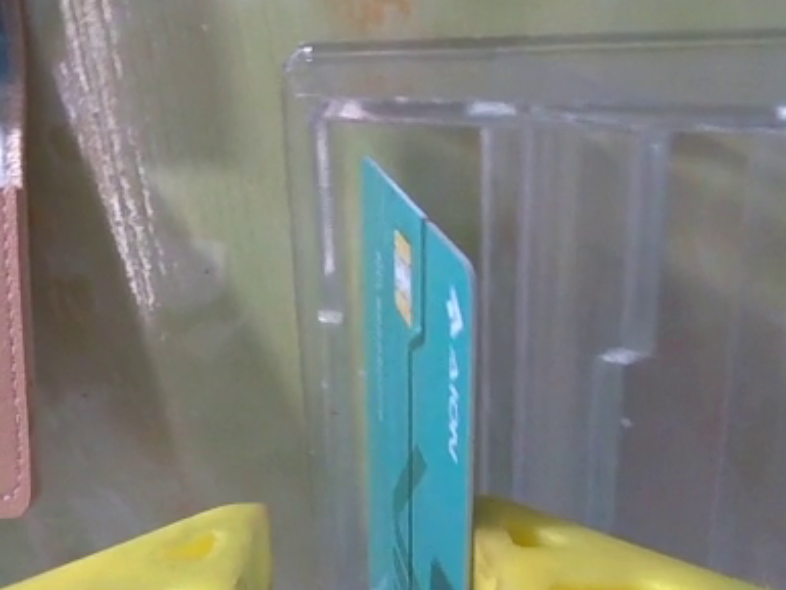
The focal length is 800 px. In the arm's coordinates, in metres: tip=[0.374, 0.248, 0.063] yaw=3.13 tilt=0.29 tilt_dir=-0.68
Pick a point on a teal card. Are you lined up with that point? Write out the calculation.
Teal card: at (421, 327)
Going straight down, the gripper lands at: (371, 510)
Error right in the picture: about 0.007 m
Error up in the picture: about 0.026 m
Picture right, in the arm's axes = (cos(yaw), sin(yaw)) = (cos(3.13), sin(3.13)) = (-1.000, 0.012)
Picture up, in the arm's axes = (-sin(yaw), cos(yaw)) = (-0.012, -1.000)
Move = error right * picture right + error up * picture up = 0.007 * (-1.000, 0.012) + 0.026 * (-0.012, -1.000) = (-0.007, -0.026) m
Goal = tip + move = (0.374, 0.248) + (-0.007, -0.026) = (0.367, 0.222) m
Length of the move = sqrt((-0.007)^2 + (-0.026)^2) = 0.027 m
Lined up (within 0.02 m)? 0.027 >= 0.02, so no
